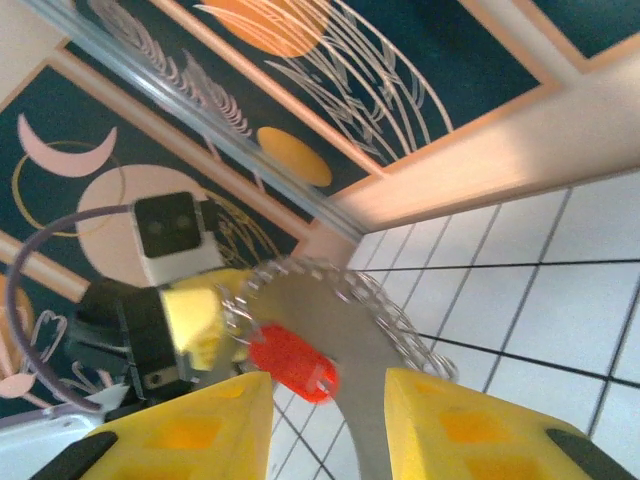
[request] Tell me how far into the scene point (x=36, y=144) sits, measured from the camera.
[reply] I'd estimate 74.6 centimetres.
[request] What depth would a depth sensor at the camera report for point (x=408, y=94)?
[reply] Estimated at 47.3 centimetres.
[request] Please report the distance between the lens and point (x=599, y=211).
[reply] The camera is 37.1 centimetres from point (x=599, y=211).
